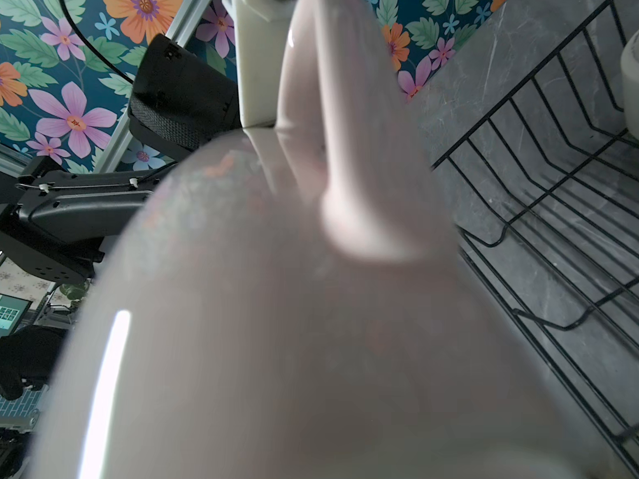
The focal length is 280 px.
From where this photo was taken, how far away is the point at (47, 211)?
A. 0.159 metres
B. 0.270 metres
C. 0.094 metres
D. 0.055 metres
Answer: B
What's the depth of the point at (579, 326) in this frame?
A. 0.071 metres
B. 0.136 metres
C. 0.259 metres
Answer: C
How far is the point at (47, 211) to the point at (197, 398)?
A. 0.311 metres
B. 0.665 metres
Answer: A
Depth estimate for the point at (84, 125), please.
A. 0.554 metres
B. 1.555 metres
C. 0.928 metres
Answer: A
